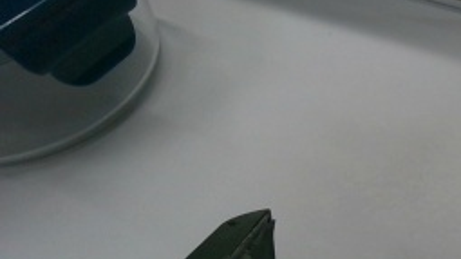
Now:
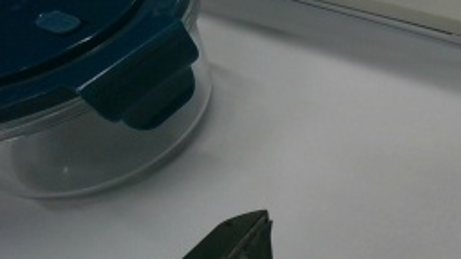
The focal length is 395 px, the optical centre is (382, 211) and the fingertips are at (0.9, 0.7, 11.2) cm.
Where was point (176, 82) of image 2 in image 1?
[111, 31]
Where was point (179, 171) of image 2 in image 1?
[127, 135]
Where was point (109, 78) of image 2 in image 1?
[28, 22]
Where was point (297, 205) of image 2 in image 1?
[260, 174]
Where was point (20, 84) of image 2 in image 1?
out of view
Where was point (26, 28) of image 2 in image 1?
out of view
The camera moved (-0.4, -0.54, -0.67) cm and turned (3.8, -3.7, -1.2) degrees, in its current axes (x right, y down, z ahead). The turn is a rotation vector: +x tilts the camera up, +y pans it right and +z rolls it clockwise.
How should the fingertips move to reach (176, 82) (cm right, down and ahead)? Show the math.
In image 1: (111, 31)
Lens distortion: small
With the camera's turn undone = (111, 31) rotated by (-3.8, 3.7, 1.2) degrees = (157, 63)
Parallax in x = 157 - 176 = -19 px
Pixels from centre = 157 - 382 = -225 px
Depth = (focal length * move right - pixels from centre * move ahead) / parallax = (395 * (-0.4) - (-225) * (-0.67)) / (-19) = (-158 - 150.75) / (-19) = -308.75 / (-19) = 16.2 cm
Right of the camera = (x - centre x) * depth / focal length = (176 - 382) * 16.2 / 395 = -8.4 cm
Down from the camera = (y - centre y) * depth / focal length = (82 - 211) * 16.2 / 395 = -5.3 cm
From the fingertips = (right, down, depth) - fingertips = (-8.4, -5.3, 16.2) - (0.9, 0.7, 11.2) = (-9.3, -6.0, 5.0) cm
Between the fingers? no
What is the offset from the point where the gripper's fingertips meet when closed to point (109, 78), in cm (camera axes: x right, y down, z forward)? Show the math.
In image 1: (28, 22)
Lens distortion: small
With the camera's turn undone = (28, 22) rotated by (-3.8, 3.7, 1.2) degrees = (84, 56)
Parallax in x = 84 - 109 = -25 px
Pixels from centre = 84 - 382 = -298 px
Depth = (focal length * move right - pixels from centre * move ahead) / parallax = (395 * (-0.4) - (-298) * (-0.67)) / (-25) = (-158 - 199.66) / (-25) = -357.66 / (-25) = 14.3 cm
Right of the camera = (x - centre x) * depth / focal length = (109 - 382) * 14.3 / 395 = -9.9 cm
Down from the camera = (y - centre y) * depth / focal length = (78 - 211) * 14.3 / 395 = -4.8 cm
From the fingertips = (right, down, depth) - fingertips = (-9.9, -4.8, 14.3) - (0.9, 0.7, 11.2) = (-10.8, -5.5, 3.1) cm
Between the fingers? no
